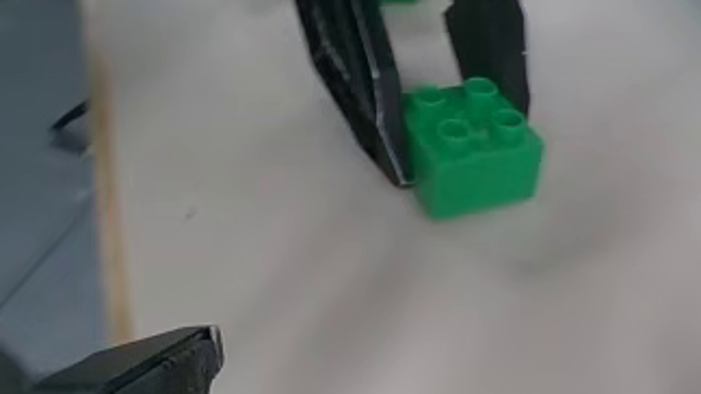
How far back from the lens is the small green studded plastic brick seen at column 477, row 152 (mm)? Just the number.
215

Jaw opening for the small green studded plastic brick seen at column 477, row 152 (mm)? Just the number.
32

